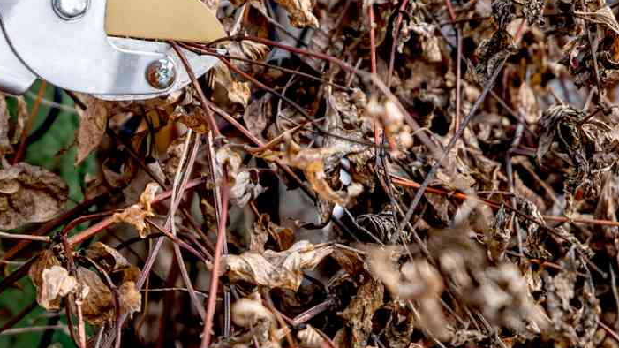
Measured from the camera, the metal blade is 46.7 centimeters away.
From the lens, the curled dry leaf near (x=277, y=265) is about 43.9 centimeters away.
The distance between the lens and point (x=176, y=95) is 48.2 centimeters.
Relative to the camera, point (x=449, y=77) sits at a depth of 53.2 centimeters.
From where the picture was taken, point (x=520, y=229) is about 48.5 centimeters away.
Measured point to point, the curled dry leaf near (x=277, y=265) and the metal blade near (x=155, y=10) are 10.2 centimeters apart.
The segment joining point (x=176, y=95) and point (x=520, y=229) has a length of 13.3 centimeters.
Point (x=26, y=52) is at a depth of 47.4 centimeters.
